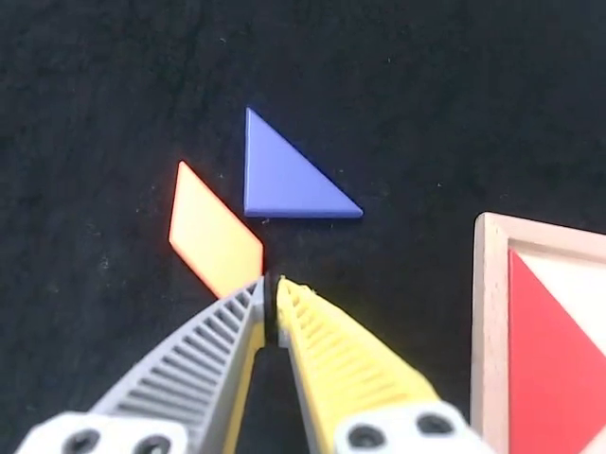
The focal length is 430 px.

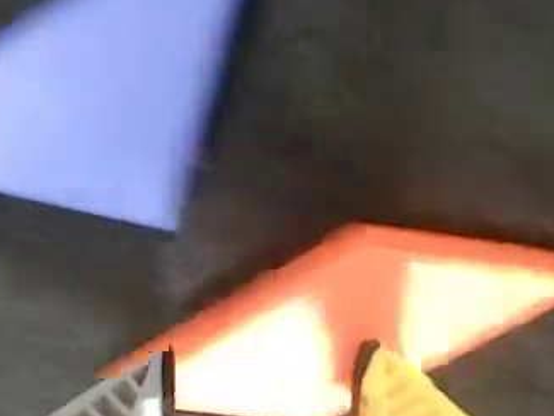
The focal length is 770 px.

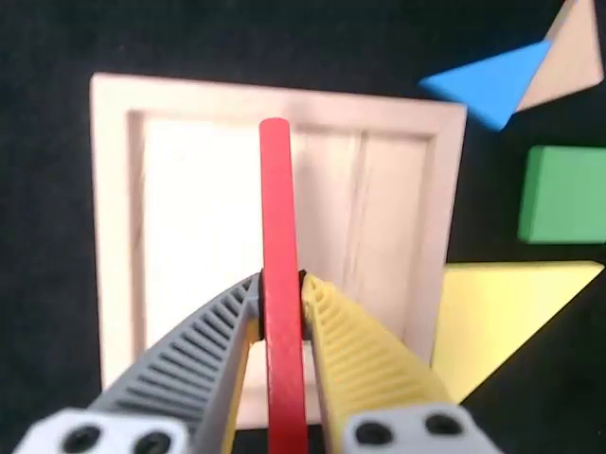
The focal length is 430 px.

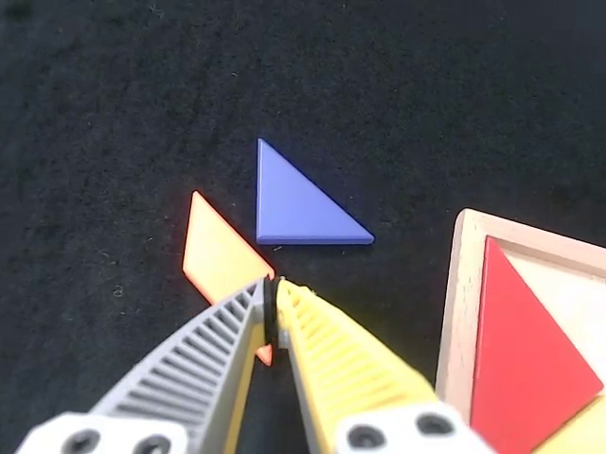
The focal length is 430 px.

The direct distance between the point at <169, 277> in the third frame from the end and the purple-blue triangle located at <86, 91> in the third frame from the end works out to 1.3 inches.
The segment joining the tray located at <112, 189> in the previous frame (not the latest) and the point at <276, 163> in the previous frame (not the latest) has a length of 2.4 inches.
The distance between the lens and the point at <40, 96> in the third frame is 5.5 inches.
